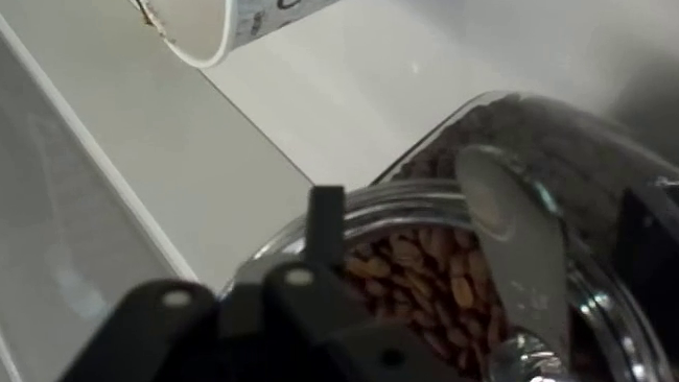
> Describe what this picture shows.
A black gripper is over a clear container of brown beans, with another clear container beside it and part of a white cup at the top of the view.
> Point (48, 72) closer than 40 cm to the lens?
no
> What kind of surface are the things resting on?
A smooth, pale surface
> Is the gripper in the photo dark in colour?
Yes, the gripper is black.
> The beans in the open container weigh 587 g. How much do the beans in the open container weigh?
587 g
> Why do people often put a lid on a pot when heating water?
A lid keeps the heat in, so the water boils sooner.
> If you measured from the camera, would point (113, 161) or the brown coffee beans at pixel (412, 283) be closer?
the brown coffee beans at pixel (412, 283)
